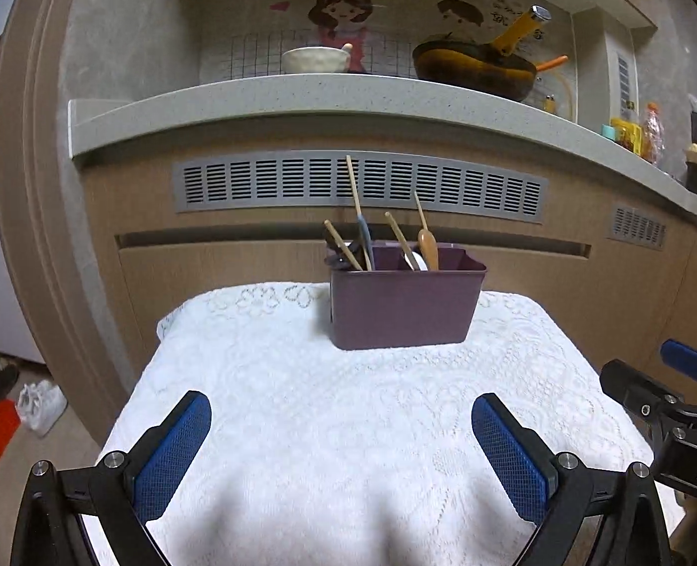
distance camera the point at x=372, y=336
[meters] About 0.354 m.
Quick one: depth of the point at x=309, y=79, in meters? Its depth is about 0.325 m.
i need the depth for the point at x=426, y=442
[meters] I'd estimate 0.244 m.
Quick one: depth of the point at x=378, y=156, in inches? Roughly 15.6 in.
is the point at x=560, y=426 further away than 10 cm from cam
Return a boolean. true
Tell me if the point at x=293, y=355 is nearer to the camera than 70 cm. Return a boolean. true
